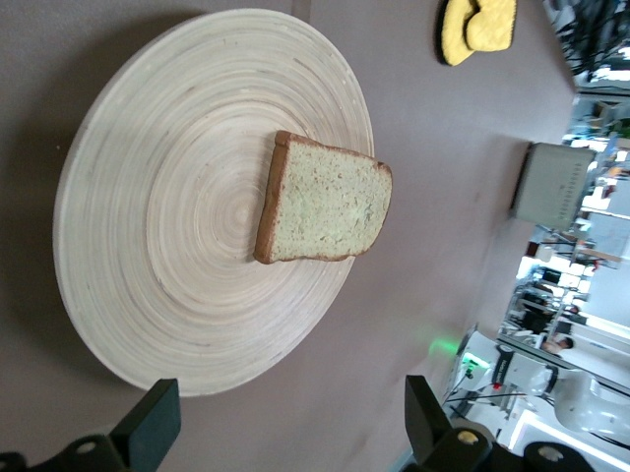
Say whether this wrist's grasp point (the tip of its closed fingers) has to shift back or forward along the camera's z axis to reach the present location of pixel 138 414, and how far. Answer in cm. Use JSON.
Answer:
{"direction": "back", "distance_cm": 4.3}

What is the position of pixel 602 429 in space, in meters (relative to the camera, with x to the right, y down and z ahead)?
(0.763, 0.507, 1.015)

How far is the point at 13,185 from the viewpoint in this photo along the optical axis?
0.206 m

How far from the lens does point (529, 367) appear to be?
1182 millimetres

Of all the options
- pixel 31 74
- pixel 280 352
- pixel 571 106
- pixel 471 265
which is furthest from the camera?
pixel 571 106

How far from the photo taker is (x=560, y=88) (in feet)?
4.283

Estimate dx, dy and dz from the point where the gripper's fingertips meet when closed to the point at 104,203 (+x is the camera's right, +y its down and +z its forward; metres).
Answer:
(-0.111, -0.083, 0.051)

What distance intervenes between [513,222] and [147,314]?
136.1cm

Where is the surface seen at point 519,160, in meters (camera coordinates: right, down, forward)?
(0.602, -0.238, 1.135)

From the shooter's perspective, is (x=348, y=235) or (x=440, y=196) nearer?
(x=348, y=235)

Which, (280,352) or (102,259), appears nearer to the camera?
(102,259)

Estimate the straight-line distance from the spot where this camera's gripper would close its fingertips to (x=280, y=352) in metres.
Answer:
0.220

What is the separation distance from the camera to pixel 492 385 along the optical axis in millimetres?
1242

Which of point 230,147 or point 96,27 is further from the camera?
point 230,147

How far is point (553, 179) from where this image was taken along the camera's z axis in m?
1.131

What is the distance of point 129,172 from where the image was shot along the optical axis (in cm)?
22.6

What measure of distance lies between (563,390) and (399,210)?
954mm

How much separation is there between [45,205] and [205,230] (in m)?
0.107

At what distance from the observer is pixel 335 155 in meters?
0.346

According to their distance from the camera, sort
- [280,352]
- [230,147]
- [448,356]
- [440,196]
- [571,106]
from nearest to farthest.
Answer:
[230,147] < [280,352] < [440,196] < [448,356] < [571,106]

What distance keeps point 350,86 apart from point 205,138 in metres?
0.145

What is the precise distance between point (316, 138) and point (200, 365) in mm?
223

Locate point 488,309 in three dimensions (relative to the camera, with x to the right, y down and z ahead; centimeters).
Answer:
(66.3, 26.8, 147.6)

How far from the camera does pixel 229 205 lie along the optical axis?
0.311 m

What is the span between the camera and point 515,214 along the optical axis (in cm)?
122.6

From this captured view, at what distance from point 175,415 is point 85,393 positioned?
0.171m

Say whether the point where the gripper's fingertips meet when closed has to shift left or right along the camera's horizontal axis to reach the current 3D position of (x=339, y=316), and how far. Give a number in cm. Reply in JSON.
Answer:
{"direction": "right", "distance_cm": 4.0}
